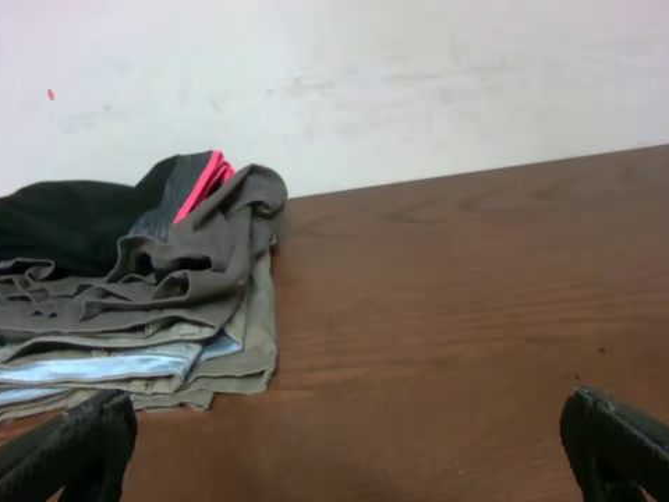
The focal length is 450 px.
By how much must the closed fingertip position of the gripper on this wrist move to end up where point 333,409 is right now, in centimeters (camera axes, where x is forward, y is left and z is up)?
(21.3, 0.3, -7.4)

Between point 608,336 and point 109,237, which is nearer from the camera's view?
point 608,336

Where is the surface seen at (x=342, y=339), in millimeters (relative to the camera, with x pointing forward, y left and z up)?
(369, -7, -72)

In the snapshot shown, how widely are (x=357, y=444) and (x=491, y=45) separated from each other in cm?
51.6

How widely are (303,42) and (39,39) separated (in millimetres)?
281

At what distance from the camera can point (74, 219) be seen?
1.383 ft

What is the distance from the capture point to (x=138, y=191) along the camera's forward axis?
471 mm

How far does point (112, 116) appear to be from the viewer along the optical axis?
0.537 m

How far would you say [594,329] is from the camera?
0.351 metres

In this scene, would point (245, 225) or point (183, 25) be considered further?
point (183, 25)

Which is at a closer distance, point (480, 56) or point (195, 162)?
point (195, 162)

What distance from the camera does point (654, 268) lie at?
414mm

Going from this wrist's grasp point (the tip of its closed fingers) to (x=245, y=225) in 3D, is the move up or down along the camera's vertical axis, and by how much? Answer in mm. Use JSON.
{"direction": "up", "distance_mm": 57}

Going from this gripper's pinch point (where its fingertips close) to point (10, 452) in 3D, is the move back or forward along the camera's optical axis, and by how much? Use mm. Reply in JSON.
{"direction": "back", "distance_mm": 28}

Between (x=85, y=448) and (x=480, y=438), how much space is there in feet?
0.829

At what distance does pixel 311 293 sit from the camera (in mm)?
429

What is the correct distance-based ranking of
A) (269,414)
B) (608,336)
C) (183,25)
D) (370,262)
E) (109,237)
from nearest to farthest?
(269,414)
(608,336)
(109,237)
(370,262)
(183,25)

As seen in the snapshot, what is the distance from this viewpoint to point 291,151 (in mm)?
595

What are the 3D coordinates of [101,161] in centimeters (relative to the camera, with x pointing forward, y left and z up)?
(56.0, 28.4, 11.0)

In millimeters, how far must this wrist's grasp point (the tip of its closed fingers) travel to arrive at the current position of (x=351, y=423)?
217

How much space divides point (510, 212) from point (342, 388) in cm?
33.1

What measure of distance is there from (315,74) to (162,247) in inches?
12.69

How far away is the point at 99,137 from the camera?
0.546 m

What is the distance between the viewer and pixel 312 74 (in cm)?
55.3

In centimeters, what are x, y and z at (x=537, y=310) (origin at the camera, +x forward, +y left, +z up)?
(37.8, -17.3, -5.0)

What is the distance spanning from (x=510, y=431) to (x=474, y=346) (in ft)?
0.259

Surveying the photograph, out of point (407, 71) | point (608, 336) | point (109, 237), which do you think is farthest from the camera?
point (407, 71)
